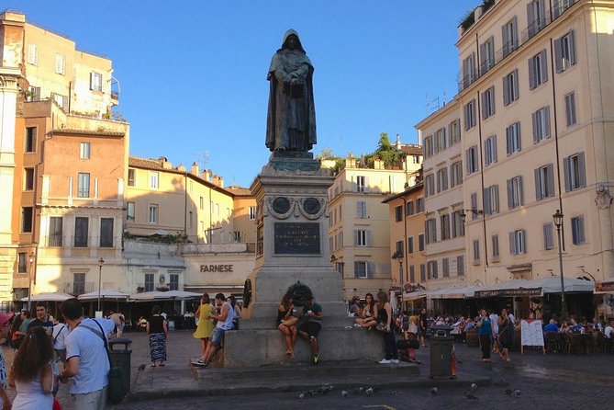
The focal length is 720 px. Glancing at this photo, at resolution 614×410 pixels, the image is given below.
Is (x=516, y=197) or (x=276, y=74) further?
(x=516, y=197)

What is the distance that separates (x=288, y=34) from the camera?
15.9m

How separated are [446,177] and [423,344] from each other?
69.6 feet

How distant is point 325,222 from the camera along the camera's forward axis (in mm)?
14672

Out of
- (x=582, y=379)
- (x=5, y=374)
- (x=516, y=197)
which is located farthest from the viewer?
(x=516, y=197)

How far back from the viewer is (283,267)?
14.3m

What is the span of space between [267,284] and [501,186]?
28959 mm

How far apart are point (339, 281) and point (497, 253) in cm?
2855

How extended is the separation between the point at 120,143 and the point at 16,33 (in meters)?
11.5

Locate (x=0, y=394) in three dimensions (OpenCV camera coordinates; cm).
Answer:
(-235, 145, 554)

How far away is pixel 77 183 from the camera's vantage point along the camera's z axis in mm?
52281

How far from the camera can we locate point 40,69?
56.9 metres

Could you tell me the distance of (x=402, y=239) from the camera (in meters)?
59.1

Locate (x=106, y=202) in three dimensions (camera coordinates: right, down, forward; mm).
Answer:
(-14606, -167, 52562)

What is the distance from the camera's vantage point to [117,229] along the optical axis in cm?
5225

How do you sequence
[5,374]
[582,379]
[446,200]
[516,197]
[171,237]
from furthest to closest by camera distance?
[171,237]
[446,200]
[516,197]
[582,379]
[5,374]

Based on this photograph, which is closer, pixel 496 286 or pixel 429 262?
pixel 496 286

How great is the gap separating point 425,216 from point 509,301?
1432 centimetres

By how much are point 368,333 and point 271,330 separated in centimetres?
190

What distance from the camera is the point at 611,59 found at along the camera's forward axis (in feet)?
106

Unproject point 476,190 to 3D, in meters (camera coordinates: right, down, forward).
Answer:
(10.24, -0.86, 43.62)

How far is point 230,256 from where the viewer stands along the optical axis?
5712 centimetres

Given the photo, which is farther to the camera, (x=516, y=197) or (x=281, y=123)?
(x=516, y=197)
